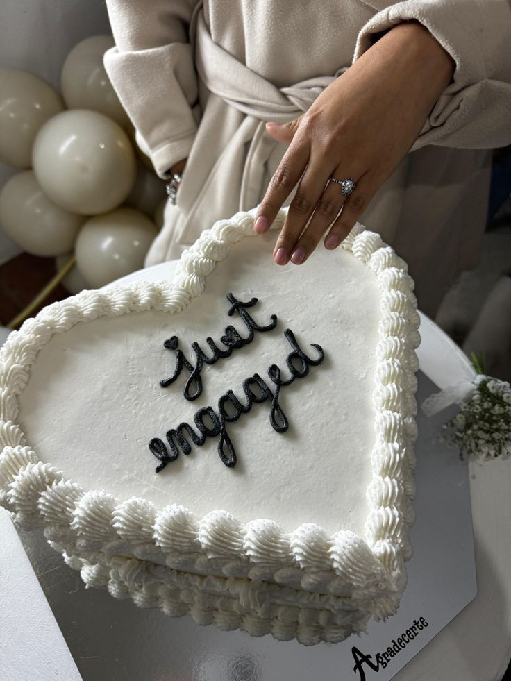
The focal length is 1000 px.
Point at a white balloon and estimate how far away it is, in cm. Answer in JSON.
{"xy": [85, 162], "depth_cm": 196.6}
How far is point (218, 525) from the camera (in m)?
1.27
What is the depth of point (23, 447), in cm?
134.0
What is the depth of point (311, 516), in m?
1.31
